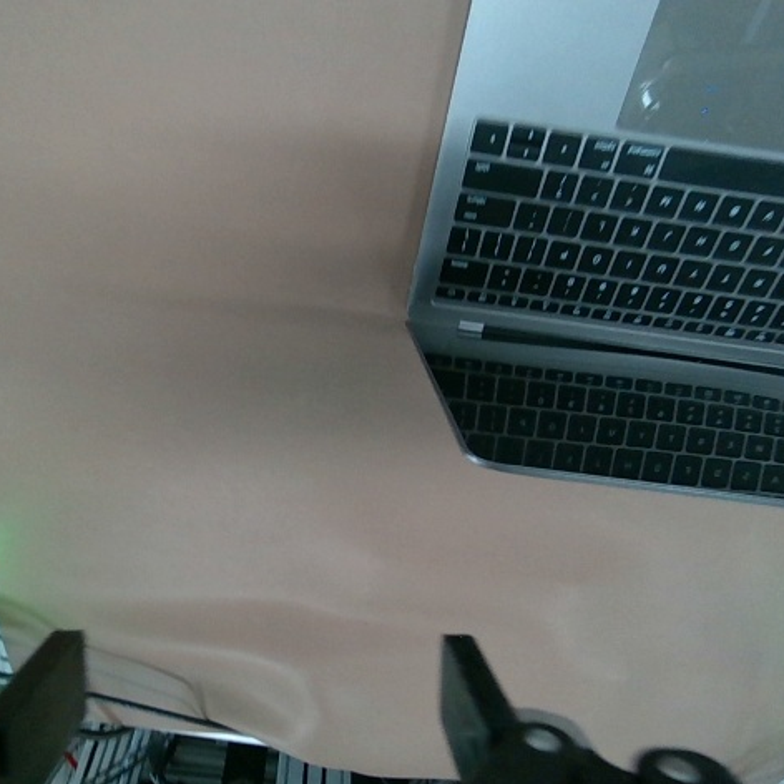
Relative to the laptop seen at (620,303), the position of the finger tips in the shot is lower.
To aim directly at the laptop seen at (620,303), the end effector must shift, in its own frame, up.
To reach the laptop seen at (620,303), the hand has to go right.
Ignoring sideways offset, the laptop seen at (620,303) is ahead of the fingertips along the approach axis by 22.5 cm.
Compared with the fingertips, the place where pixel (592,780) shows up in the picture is lower.
